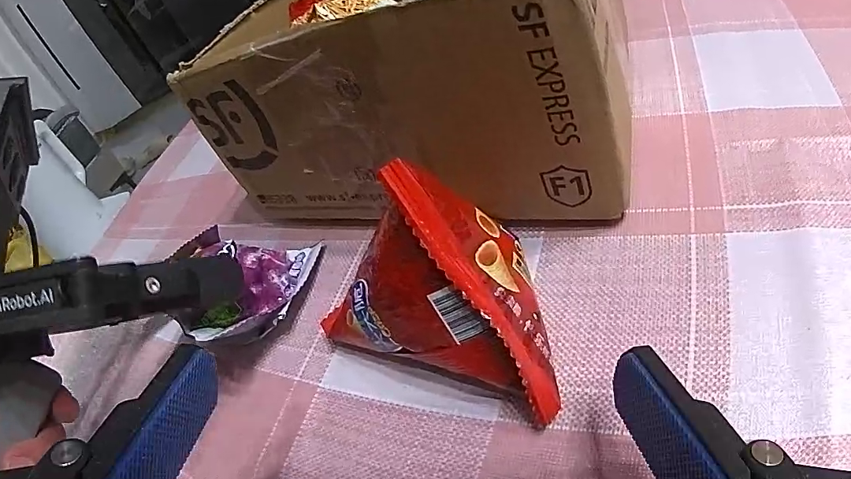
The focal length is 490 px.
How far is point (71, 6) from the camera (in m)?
2.465
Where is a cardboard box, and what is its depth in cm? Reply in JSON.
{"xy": [496, 85], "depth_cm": 16.1}
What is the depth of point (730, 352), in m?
0.134
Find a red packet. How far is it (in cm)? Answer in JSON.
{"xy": [443, 291], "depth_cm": 14.7}
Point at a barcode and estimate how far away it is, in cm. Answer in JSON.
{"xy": [465, 324], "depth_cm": 14.8}
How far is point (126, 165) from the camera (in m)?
2.424
